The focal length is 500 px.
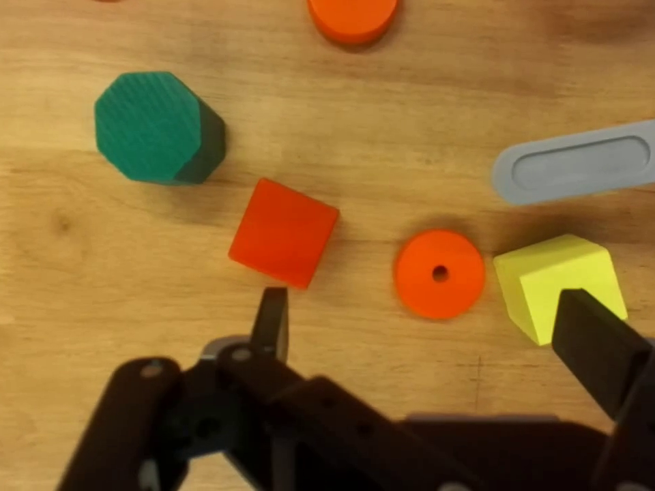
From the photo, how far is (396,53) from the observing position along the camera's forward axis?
20.6 cm

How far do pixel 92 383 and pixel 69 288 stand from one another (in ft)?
0.14

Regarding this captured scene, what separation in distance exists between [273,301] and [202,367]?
1.25 inches

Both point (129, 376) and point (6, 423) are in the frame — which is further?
point (6, 423)

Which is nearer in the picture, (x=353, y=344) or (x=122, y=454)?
(x=122, y=454)

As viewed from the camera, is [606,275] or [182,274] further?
[182,274]

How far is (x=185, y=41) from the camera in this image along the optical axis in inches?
8.14

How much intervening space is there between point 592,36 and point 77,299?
241 mm

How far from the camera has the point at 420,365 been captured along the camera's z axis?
21.5 cm

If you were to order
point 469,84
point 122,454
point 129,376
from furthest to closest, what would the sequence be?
point 469,84
point 129,376
point 122,454

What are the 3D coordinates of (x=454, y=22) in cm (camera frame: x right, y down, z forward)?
(5.2, -9.2, 20.6)

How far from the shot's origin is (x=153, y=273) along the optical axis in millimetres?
213

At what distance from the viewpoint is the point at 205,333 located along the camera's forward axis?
0.703 ft

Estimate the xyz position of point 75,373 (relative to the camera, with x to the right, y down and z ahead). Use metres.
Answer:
(-0.109, 0.055, 0.216)

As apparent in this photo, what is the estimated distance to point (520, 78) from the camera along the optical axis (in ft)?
0.68

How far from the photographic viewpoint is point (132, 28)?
20.7 cm

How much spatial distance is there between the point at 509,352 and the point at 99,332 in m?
0.18

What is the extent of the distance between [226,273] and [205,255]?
0.01 m

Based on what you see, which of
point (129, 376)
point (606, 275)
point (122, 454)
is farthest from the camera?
point (606, 275)

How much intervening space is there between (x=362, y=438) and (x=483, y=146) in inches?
6.20

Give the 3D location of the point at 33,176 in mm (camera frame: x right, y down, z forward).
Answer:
(-124, -29, 211)

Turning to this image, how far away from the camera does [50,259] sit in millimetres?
213

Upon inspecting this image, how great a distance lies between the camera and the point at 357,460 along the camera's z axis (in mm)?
77
